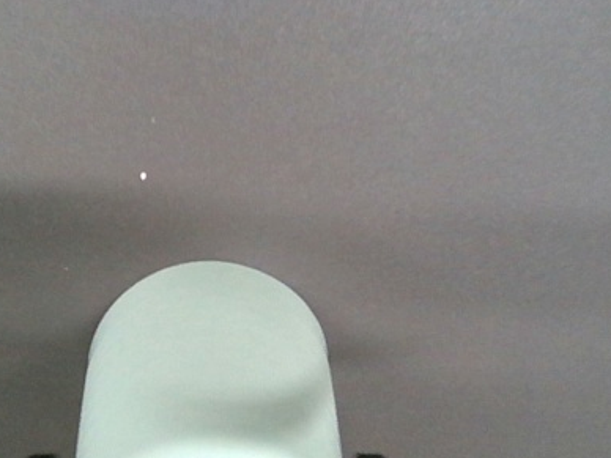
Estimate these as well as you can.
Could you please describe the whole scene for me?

A pale green object with a smooth, rounded top, possibly an upturned cup, sits at the lower left and runs off the bottom edge. Around it is a plain greyish-brown surface with soft shadows and a few tiny pale specks. Small dark shapes are just visible at the bottom edge on either side of the object.

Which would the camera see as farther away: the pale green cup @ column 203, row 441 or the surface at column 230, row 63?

the surface at column 230, row 63

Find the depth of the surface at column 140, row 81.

roughly 16.8 cm

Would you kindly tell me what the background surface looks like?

Plain, greyish-brown and mostly empty

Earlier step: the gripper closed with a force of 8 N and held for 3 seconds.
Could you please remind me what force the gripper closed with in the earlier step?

8 N

